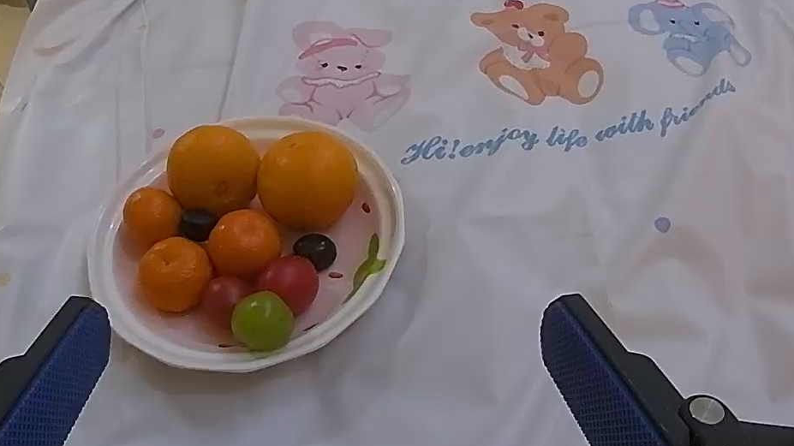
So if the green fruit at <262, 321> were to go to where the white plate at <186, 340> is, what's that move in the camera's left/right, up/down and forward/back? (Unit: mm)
left by 46 mm, down by 21 mm, forward by 23 mm
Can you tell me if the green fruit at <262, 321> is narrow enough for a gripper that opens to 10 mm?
nope
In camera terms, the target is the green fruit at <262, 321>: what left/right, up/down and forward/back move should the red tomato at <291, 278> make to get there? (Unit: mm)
left by 13 mm, down by 15 mm, back by 32 mm
